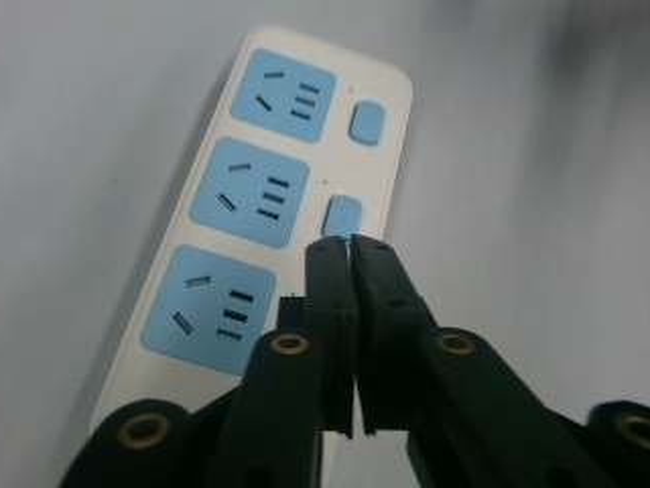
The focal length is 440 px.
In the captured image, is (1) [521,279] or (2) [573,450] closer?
(2) [573,450]

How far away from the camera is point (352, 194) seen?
159mm

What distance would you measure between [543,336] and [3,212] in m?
0.223

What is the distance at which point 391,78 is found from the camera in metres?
0.178

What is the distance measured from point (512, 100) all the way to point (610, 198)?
0.067m

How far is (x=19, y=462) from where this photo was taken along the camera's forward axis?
139 millimetres

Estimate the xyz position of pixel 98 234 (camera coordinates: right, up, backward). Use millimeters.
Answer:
(-87, 4, -166)

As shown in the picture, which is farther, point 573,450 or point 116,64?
point 116,64

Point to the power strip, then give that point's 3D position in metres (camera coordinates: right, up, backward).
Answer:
(250,192), at (-0.026, 0.018, -0.151)

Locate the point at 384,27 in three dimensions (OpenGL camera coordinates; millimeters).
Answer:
(30, 109, -224)

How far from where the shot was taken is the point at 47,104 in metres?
0.177

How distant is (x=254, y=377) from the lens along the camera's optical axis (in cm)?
6.1

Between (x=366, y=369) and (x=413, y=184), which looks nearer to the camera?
(x=366, y=369)

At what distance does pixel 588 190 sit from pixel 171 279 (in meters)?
0.197

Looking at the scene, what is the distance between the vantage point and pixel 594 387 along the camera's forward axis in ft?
0.618

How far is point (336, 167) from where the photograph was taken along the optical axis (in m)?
0.160

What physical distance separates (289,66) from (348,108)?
2.8 centimetres

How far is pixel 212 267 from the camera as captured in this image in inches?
5.54
